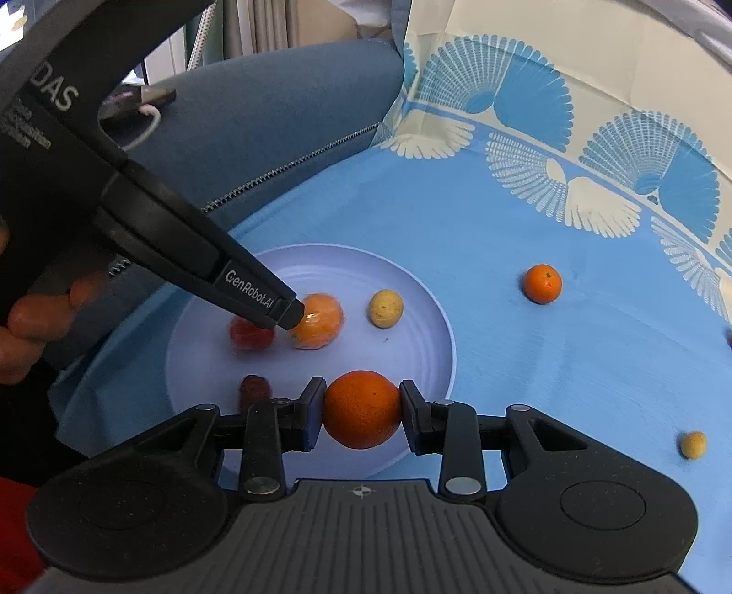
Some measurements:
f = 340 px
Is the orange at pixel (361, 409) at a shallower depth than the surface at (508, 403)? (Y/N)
Y
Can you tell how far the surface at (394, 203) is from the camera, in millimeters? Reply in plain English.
The z-distance from the camera to the surface at (394, 203) is 395 mm.
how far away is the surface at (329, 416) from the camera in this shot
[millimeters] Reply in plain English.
From the lens, the surface at (329, 416) is about 124 mm away.
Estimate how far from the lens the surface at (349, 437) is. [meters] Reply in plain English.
In this image, the depth of the surface at (349, 437) is roughly 0.121 m.
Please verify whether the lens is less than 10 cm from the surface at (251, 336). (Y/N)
N
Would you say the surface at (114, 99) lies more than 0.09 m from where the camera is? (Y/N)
Y
